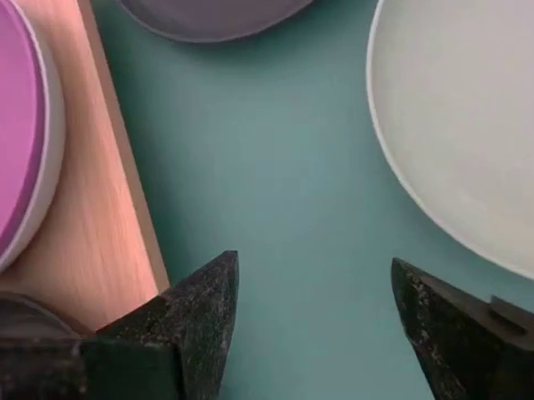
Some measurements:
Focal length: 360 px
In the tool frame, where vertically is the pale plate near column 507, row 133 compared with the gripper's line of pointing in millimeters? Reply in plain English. Approximately 27 millimeters up.
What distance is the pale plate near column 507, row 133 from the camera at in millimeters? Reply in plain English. It's roughly 169 millimeters from the lens.
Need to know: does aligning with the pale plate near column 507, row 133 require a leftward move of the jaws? No.
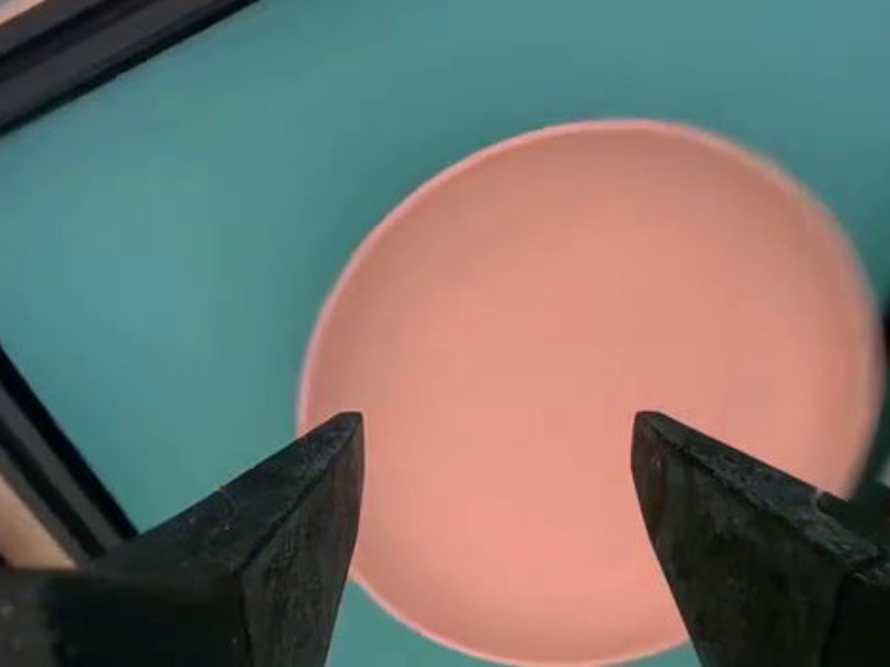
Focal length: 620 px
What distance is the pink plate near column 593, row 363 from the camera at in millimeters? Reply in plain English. It's roughly 206 millimeters from the lens.
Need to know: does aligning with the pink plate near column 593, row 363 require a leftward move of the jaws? No.
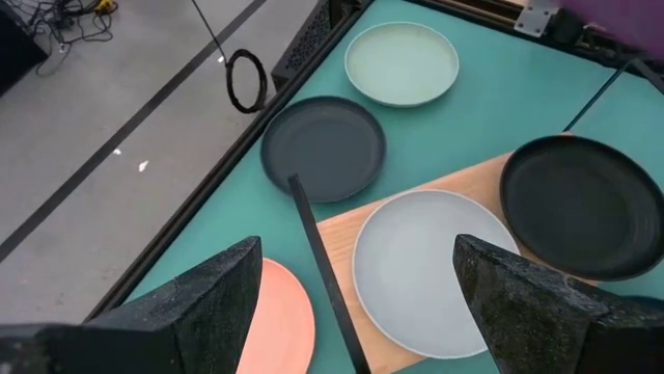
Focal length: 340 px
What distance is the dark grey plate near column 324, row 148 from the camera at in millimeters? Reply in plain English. It's roughly 541 millimeters from the lens.
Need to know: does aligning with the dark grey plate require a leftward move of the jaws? Yes.
